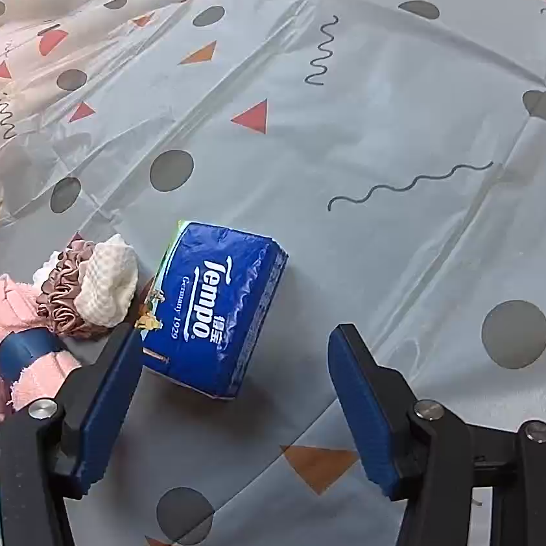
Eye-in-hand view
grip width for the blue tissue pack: 5 centimetres
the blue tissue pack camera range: 17 centimetres
